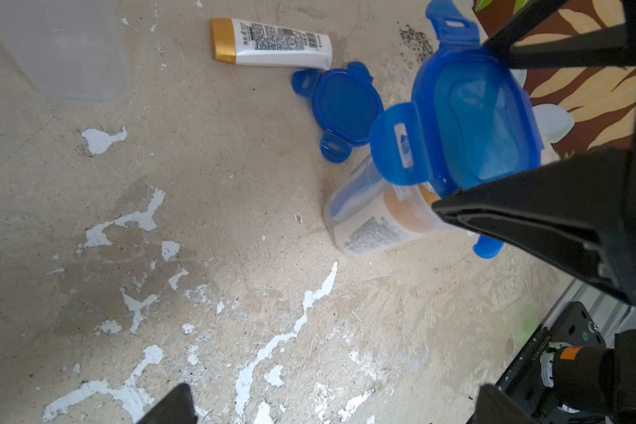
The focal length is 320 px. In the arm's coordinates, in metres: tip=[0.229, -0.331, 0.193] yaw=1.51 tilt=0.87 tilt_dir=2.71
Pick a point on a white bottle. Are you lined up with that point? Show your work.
White bottle: pixel (379, 231)
Where the gripper would land if it went straight down: (246, 364)
Error right in the picture: about 0.079 m
Error up in the picture: about 0.089 m
Picture right, in the arm's axes = (cos(yaw), sin(yaw)) = (cos(1.51), sin(1.51)) = (0.061, 0.998)
Picture up, in the arm's axes = (-sin(yaw), cos(yaw)) = (-0.998, 0.061)
Move = error right * picture right + error up * picture up = 0.079 * (0.061, 0.998) + 0.089 * (-0.998, 0.061) = (-0.084, 0.084) m
Goal = tip + move = (0.229, -0.331) + (-0.084, 0.084) = (0.145, -0.247) m
Length of the move = sqrt((-0.084)^2 + 0.084^2) = 0.119 m
Lined up (within 0.02 m)? 0.119 >= 0.02, so no
